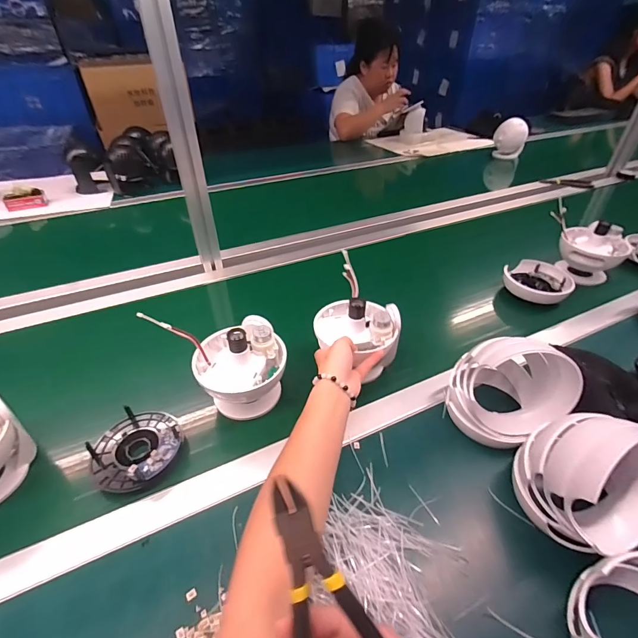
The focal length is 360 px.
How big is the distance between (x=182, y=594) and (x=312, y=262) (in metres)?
0.868

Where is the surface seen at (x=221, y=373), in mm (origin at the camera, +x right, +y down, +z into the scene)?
(-123, 69, 447)

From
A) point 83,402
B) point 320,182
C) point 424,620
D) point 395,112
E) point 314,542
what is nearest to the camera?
point 314,542

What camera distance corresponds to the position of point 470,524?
0.378 m

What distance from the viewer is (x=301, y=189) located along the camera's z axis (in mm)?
1929

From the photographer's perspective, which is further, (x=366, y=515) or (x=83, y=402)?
(x=83, y=402)

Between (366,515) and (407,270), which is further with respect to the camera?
(407,270)

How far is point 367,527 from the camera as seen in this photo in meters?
0.367

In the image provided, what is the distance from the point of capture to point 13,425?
0.397 m

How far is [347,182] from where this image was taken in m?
1.889

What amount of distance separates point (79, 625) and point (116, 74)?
8.364ft

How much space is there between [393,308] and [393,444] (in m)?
0.183

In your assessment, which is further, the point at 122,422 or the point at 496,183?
the point at 496,183

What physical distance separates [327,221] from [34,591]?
6.216ft

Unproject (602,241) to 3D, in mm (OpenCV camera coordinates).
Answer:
(557, -153, 699)

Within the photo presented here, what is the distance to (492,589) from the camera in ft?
1.098

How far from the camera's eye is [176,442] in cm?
42.5

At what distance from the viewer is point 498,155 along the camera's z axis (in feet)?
4.740

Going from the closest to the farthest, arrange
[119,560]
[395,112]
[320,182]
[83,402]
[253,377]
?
[119,560]
[253,377]
[83,402]
[395,112]
[320,182]

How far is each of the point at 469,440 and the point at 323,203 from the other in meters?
1.723

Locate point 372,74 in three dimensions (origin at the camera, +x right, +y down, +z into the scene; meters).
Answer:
(0.245, -1.122, 1.627)

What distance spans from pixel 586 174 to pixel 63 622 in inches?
70.02

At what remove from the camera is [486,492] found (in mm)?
400
